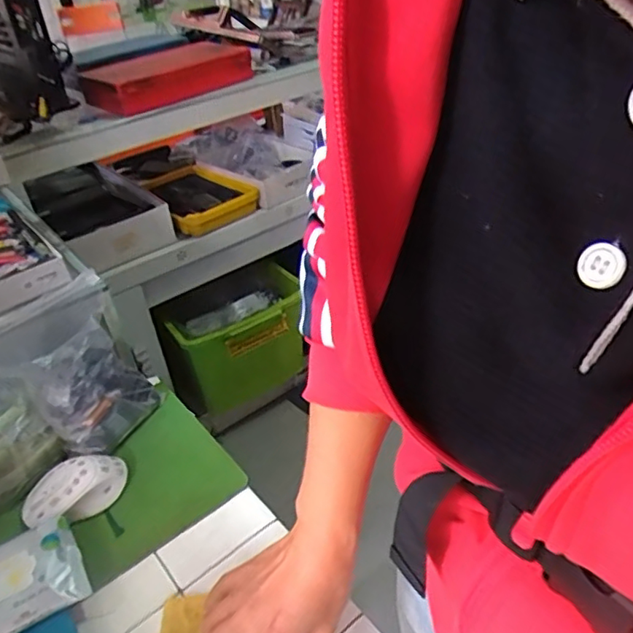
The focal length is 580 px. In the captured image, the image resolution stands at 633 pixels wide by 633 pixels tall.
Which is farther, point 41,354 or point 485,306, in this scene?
point 41,354

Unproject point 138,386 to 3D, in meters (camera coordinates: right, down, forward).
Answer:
(-0.205, 0.081, 0.664)

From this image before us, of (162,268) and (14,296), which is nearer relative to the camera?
(14,296)

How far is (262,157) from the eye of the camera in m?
1.58

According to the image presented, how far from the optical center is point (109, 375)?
0.63 meters

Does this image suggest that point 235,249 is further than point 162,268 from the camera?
Yes

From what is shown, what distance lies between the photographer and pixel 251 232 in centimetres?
140.7

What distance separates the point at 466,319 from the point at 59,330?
1.711 feet

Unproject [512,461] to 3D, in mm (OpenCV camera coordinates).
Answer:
(63, 47, 187)

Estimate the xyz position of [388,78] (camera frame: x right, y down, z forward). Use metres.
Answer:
(0.022, -0.074, 0.179)

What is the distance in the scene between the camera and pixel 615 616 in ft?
0.79

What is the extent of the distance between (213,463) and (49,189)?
888 millimetres

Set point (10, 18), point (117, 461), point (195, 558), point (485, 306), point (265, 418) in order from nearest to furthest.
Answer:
point (485, 306) → point (195, 558) → point (117, 461) → point (10, 18) → point (265, 418)

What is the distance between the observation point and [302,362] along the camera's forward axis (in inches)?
64.54

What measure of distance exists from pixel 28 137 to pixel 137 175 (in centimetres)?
51.2

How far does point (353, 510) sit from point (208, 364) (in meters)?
1.04

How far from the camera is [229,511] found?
56.2cm

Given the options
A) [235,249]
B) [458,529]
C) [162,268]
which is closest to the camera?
[458,529]

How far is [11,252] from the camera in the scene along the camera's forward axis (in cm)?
65.6

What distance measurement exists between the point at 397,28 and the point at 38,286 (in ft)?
1.79

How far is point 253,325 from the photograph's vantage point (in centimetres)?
142.0

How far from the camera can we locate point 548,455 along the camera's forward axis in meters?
0.17

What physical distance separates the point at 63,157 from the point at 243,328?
564 millimetres
